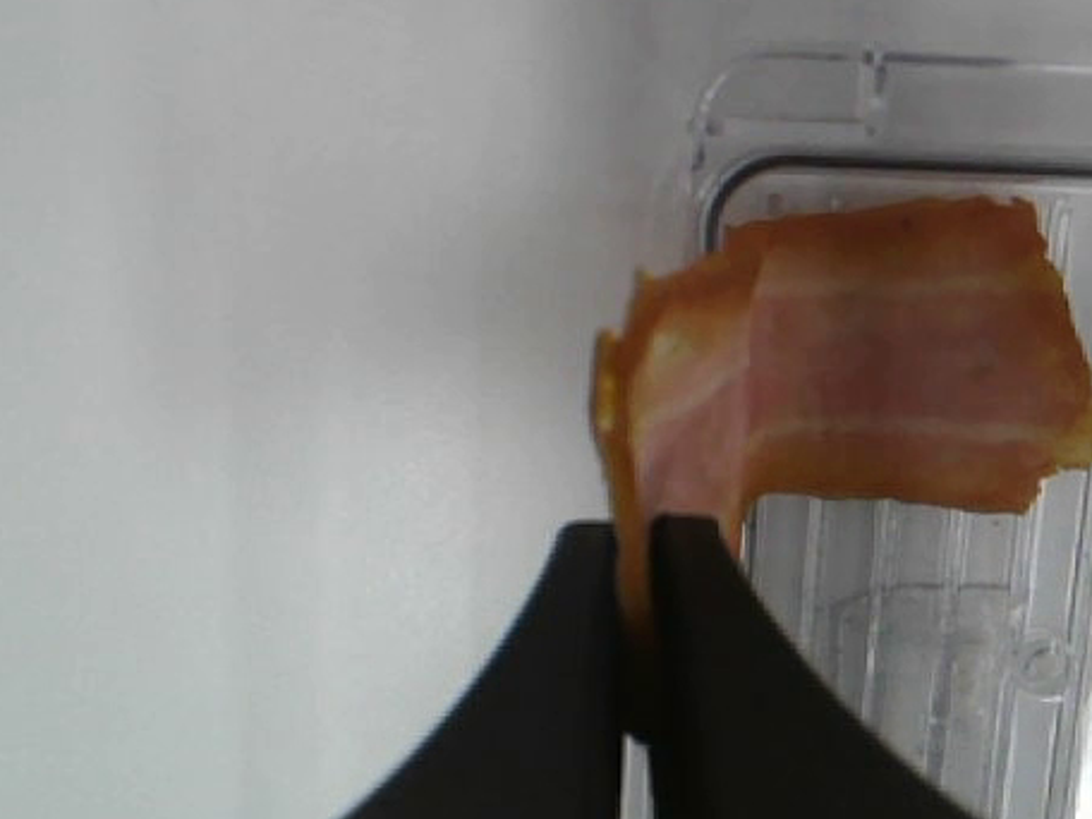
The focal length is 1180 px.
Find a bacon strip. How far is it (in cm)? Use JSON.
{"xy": [882, 353], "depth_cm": 18.2}
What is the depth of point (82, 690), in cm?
18.8
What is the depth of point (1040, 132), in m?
0.181
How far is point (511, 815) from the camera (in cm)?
6.9
